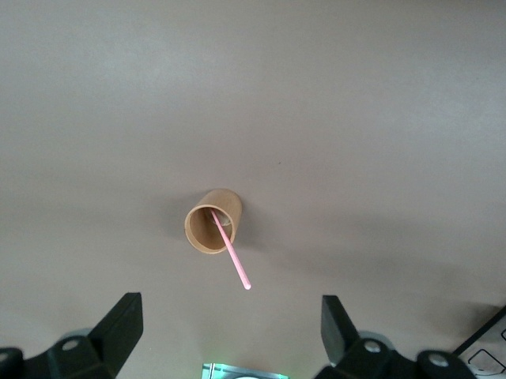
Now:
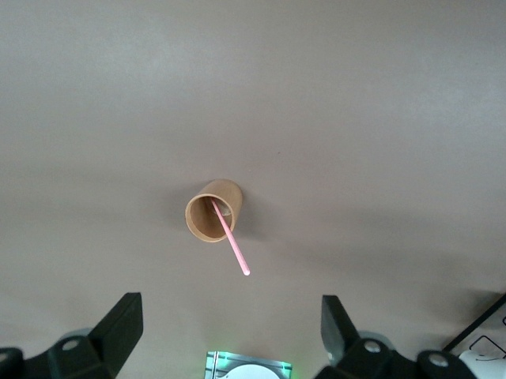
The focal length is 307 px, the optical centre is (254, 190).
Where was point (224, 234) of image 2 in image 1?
[223, 246]
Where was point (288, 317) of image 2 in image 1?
[287, 328]
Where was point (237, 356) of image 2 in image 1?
[233, 368]
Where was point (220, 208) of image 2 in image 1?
[220, 218]
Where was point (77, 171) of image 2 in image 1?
[74, 178]
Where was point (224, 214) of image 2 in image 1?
[223, 224]
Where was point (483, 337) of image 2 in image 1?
[482, 351]
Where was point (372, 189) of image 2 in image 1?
[373, 200]
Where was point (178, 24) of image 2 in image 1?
[180, 32]
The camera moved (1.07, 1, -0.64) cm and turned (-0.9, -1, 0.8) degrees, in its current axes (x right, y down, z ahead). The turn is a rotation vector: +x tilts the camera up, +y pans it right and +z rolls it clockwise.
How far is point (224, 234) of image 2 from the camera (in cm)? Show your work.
Match in image 1: (223, 246)
Lens distortion: small
Without the rotation = (223, 246) rotated by (0.9, 1, -0.8) degrees = (229, 241)
Parallax in y = 241 - 234 = 7 px, too small to triangulate
Estimated depth ~ 51.0 cm
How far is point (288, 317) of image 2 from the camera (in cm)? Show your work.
Match in image 1: (287, 328)
Lens distortion: small
Without the rotation = (287, 328) rotated by (0.9, 1, -0.8) degrees = (294, 322)
Parallax in x = 294 - 288 = 6 px, too small to triangulate
Estimated depth ~ 66.7 cm
